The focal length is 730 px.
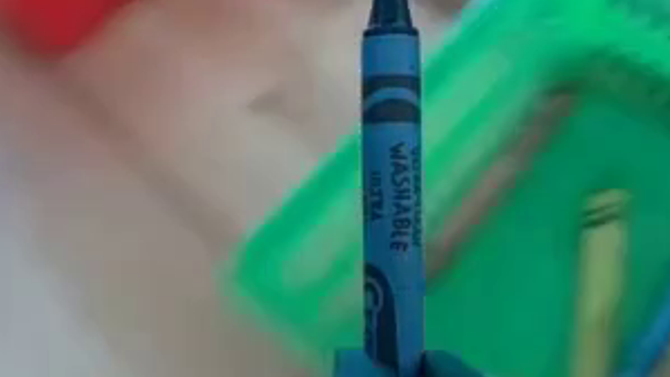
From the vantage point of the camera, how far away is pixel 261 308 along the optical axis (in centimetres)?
15.5

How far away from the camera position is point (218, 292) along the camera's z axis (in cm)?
22.2

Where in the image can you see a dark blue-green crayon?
(388, 133)

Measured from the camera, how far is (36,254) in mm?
239

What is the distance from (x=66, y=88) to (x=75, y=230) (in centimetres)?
6.6

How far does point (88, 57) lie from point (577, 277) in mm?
199

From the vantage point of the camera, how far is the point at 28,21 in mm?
278

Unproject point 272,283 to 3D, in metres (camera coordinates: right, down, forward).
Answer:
(-0.014, 0.021, 0.162)

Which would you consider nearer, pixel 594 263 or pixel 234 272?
pixel 234 272

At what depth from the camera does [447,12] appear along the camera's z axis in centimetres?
28.0

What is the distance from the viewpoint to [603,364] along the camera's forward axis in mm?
189

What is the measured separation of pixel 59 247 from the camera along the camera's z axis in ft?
0.784

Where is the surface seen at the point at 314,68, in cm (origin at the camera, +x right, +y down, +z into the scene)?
(-0.7, -4.3, 27.2)

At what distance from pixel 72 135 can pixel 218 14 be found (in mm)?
74

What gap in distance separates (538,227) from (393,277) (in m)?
0.132

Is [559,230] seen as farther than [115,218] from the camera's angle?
No

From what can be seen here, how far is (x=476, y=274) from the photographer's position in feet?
0.696

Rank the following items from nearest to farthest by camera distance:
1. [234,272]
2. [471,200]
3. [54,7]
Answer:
[234,272], [471,200], [54,7]
